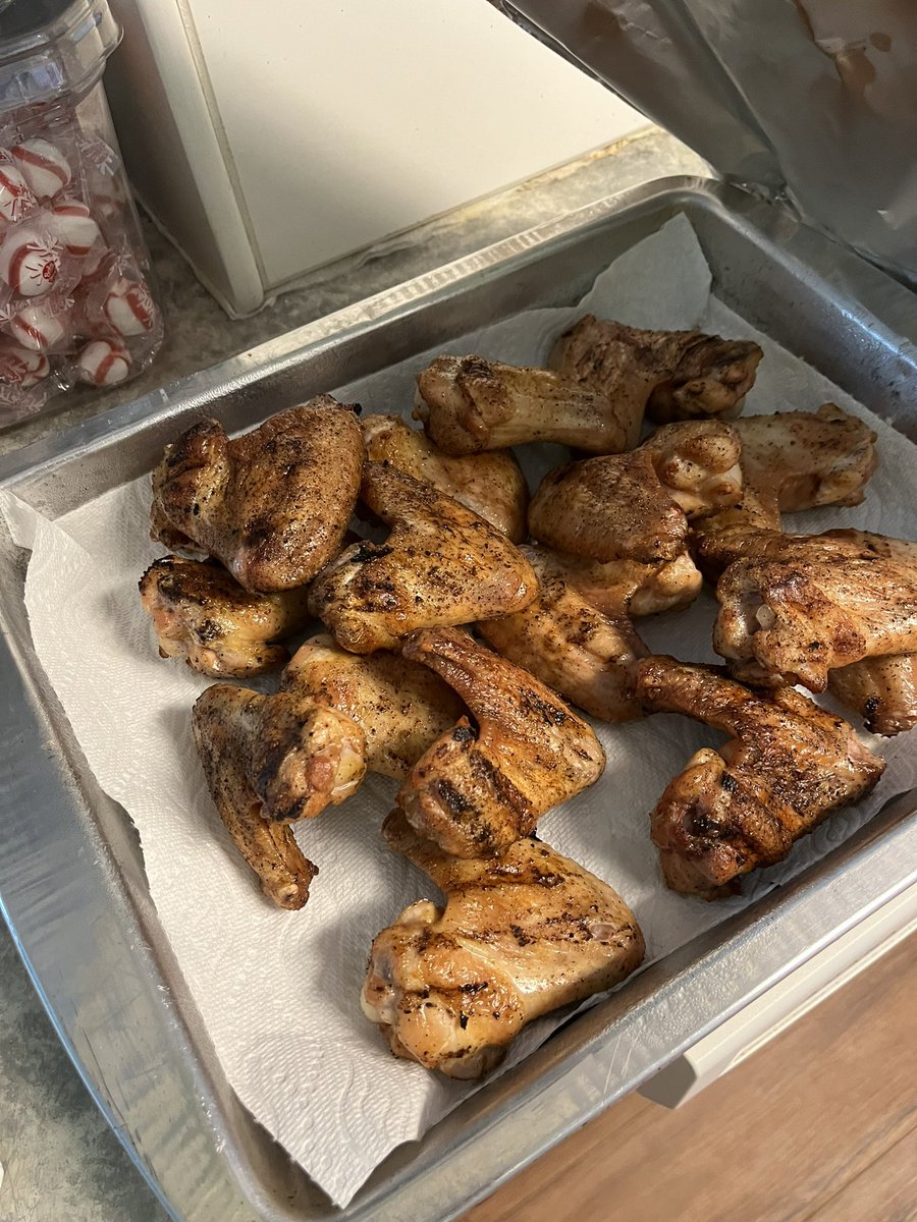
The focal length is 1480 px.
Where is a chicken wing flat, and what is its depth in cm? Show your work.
Location: (493, 952)
Endpoints: (366, 1013), (615, 893)
Apparent size = sqrt((615 - 366)^2 + (1013 - 893)^2) = 276 px
Physical size: about 8.0 cm
Distance from the camera = focal length * physical size / apparent size = 1480 * 8.0 / 276 = 42.9 cm
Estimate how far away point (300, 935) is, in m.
0.451
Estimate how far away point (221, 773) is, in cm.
46.4
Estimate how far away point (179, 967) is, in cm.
43.6
